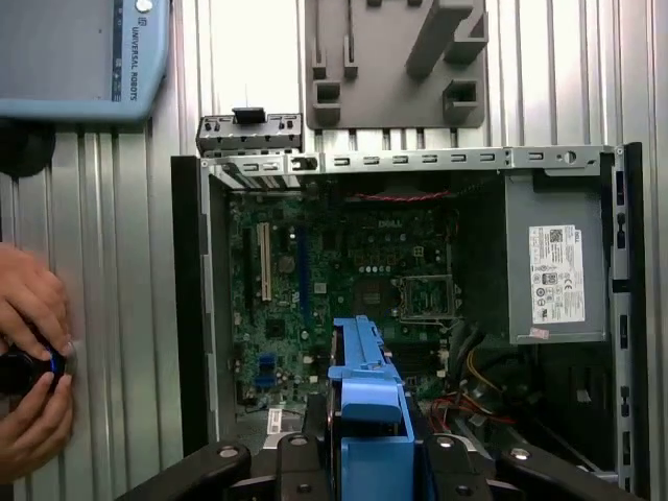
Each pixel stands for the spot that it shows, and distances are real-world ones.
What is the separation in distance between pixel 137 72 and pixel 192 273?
0.27 m

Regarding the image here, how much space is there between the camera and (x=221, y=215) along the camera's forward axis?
0.41 m

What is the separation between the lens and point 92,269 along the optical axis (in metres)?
0.48

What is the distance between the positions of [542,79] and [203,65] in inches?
15.75

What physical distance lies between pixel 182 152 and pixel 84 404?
1.049ft

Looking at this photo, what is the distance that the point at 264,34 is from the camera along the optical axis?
48.0cm

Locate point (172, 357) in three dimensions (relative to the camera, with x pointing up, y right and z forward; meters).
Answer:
(-0.117, -0.188, 0.487)

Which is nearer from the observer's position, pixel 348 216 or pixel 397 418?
pixel 397 418

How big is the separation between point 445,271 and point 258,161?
0.26 metres

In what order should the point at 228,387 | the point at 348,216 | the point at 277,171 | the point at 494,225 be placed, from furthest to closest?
the point at 348,216, the point at 228,387, the point at 494,225, the point at 277,171

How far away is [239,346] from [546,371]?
13.58 inches

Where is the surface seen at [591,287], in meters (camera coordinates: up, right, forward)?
(-0.023, 0.207, 0.328)

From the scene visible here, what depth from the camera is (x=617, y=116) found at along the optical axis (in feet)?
1.60

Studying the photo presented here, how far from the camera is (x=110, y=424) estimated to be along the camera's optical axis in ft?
1.60

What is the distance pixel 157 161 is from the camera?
479 millimetres

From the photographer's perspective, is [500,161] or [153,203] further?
[153,203]

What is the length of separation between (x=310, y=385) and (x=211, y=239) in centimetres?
22.8

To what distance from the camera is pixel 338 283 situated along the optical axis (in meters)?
0.47

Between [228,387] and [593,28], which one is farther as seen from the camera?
[593,28]

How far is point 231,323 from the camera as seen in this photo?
0.46 m

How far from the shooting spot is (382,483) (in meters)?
0.12

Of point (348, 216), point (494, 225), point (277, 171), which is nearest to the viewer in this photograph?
point (277, 171)

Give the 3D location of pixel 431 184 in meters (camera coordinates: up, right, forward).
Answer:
(0.059, 0.079, 0.327)
